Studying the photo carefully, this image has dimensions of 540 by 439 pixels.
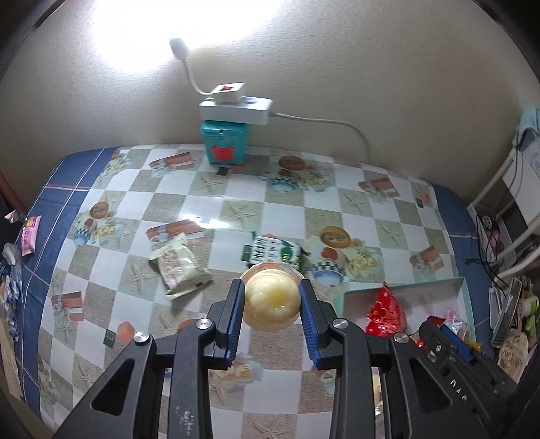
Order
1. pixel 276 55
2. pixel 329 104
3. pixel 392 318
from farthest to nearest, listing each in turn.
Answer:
1. pixel 329 104
2. pixel 276 55
3. pixel 392 318

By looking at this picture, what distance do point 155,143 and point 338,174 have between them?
413mm

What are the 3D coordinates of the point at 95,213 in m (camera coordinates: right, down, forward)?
(-0.333, -0.034, 0.291)

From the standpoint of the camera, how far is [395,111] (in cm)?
30.7

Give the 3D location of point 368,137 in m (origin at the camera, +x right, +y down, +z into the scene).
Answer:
(0.210, -0.200, 0.370)

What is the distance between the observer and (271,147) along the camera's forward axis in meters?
0.413

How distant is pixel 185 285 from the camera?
0.239m

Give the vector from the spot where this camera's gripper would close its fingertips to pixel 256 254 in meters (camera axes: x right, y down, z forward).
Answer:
(-0.016, -0.007, 0.130)

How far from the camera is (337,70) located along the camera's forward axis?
264 mm

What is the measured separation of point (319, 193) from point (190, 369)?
1.141ft

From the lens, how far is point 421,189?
392 mm

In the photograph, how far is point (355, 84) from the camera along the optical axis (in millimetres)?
280

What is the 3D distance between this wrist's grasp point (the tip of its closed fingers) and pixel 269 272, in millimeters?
18

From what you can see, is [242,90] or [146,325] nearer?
[146,325]

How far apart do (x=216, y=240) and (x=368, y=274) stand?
23.2 cm

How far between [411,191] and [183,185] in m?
0.484

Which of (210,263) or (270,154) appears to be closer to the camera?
(210,263)

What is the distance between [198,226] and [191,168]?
0.458ft

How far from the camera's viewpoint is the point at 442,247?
32.1 cm

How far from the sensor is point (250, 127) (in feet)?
1.240

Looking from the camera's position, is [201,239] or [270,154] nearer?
[201,239]

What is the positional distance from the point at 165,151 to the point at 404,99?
0.510 m

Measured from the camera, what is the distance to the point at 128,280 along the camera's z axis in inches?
9.60

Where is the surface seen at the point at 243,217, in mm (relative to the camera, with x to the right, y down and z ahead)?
(-39, -22, 317)

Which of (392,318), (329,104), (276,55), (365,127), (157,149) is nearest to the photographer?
(392,318)

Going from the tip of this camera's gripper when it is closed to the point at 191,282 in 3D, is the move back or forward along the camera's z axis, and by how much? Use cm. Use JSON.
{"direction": "forward", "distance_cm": 11.2}

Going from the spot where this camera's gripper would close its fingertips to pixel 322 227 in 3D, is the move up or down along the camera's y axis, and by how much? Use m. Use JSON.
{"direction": "up", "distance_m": 0.041}
